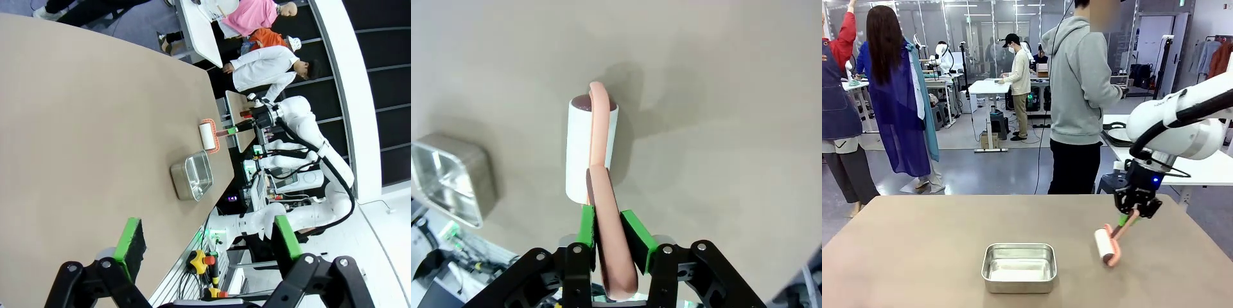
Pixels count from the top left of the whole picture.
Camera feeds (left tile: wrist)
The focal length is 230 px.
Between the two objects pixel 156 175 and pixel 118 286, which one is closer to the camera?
pixel 118 286

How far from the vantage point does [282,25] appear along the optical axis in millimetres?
3954

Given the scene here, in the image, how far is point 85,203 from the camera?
0.35m

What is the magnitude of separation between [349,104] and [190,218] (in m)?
4.28

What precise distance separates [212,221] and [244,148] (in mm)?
1269

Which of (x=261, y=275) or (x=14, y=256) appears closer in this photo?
(x=14, y=256)

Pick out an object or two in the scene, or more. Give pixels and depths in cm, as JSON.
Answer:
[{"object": "roller", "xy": [207, 134], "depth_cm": 90.9}]

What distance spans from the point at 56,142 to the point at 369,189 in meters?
5.13

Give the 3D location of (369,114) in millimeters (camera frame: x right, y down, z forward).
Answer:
(3145, -836, 3627)

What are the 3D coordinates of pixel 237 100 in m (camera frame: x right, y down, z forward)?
(0.352, -0.625, 2.452)

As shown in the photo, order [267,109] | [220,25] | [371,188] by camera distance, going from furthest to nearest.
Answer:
[371,188] → [220,25] → [267,109]

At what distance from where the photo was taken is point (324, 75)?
3.98 meters

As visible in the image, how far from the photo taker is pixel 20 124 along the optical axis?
25.8cm

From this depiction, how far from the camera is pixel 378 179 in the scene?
380.3 cm

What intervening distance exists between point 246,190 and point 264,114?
59.84 inches

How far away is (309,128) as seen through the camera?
82.1 cm

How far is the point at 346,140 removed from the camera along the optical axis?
13.635 feet

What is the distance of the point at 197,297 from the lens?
88.3 centimetres
